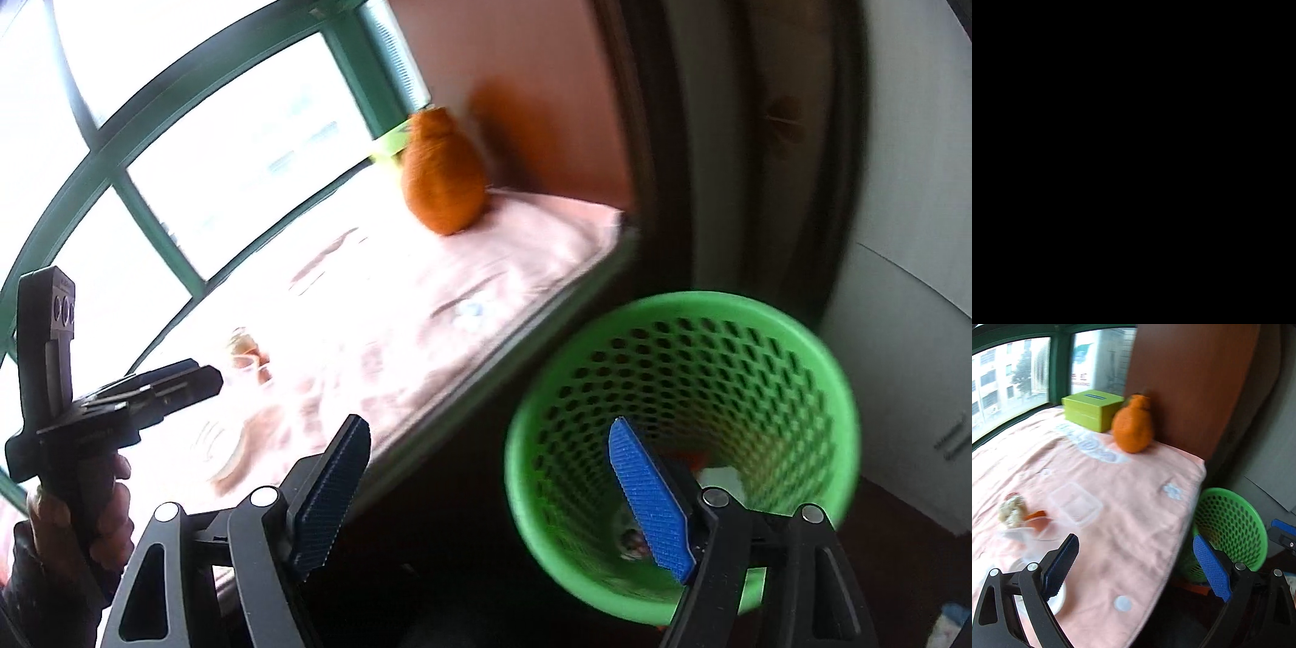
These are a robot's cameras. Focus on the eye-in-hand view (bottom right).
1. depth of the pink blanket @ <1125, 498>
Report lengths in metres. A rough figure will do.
0.28 metres
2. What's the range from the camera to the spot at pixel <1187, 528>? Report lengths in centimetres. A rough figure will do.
26 centimetres
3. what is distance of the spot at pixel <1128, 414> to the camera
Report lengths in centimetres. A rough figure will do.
33 centimetres
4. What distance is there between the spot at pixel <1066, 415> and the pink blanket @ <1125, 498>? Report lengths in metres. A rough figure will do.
0.42 metres
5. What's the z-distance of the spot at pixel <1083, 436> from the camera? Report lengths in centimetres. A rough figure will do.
43 centimetres
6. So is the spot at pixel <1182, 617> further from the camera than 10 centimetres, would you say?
yes
